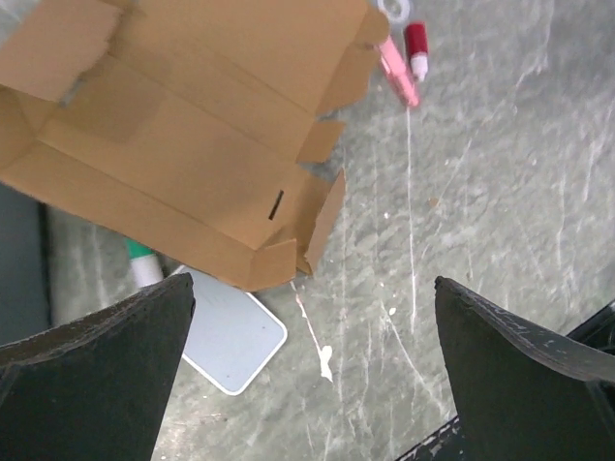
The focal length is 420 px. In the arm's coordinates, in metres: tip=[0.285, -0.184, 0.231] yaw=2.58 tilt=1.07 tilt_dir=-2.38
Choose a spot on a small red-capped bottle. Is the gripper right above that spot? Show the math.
Small red-capped bottle: pixel (414, 31)
Spot straight below the gripper: (225, 285)
Gap right in the picture ≈ 0.183 m
Gap up in the picture ≈ 0.264 m
Picture right, in the arm's axes = (cos(yaw), sin(yaw)) = (cos(2.58), sin(2.58)) = (-0.846, 0.533)
Picture up, in the arm's axes = (-sin(yaw), cos(yaw)) = (-0.533, -0.846)
Move = gap right · picture right + gap up · picture up = 0.183 · (-0.846, 0.533) + 0.264 · (-0.533, -0.846) = (-0.296, -0.126) m
New position = tip + move = (0.285, -0.184) + (-0.296, -0.126) = (-0.011, -0.310) m
Length of the move = √((-0.296)² + (-0.126)²) = 0.322 m
Lined up (within 0.02 m)? 0.322 ≥ 0.02, so no
